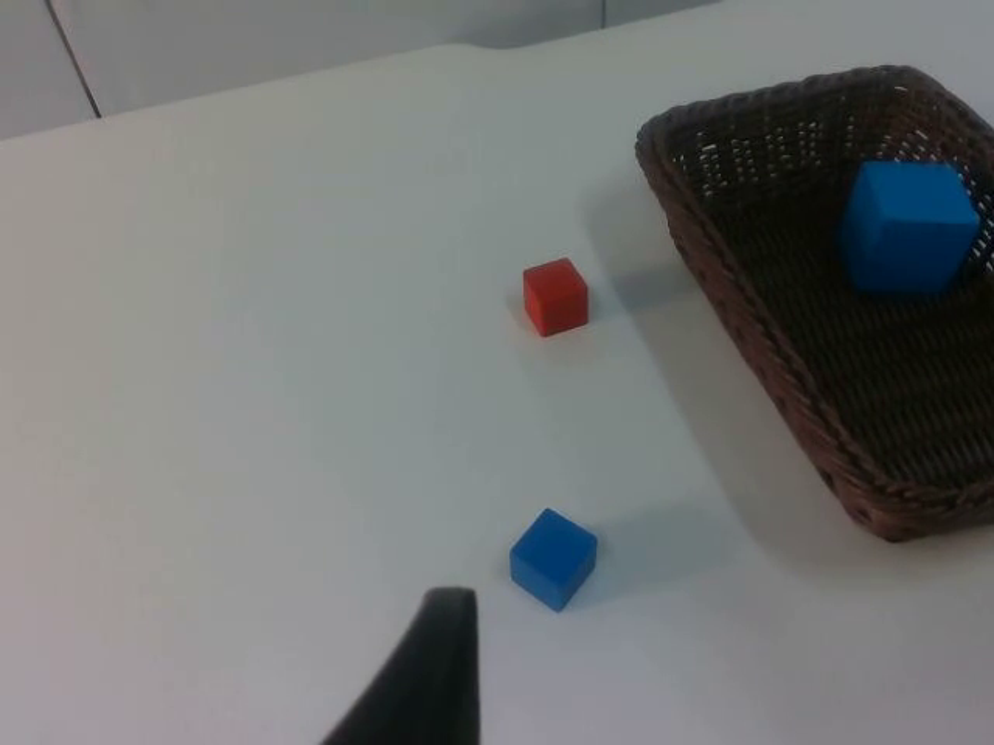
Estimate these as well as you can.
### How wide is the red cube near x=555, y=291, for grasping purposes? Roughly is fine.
0.04m

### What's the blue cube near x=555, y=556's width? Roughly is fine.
0.03m

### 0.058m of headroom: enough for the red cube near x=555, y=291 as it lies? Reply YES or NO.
YES

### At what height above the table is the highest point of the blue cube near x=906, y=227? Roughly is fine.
0.07m

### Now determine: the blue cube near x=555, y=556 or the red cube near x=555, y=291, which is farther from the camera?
the red cube

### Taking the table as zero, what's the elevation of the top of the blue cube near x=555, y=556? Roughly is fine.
0.03m

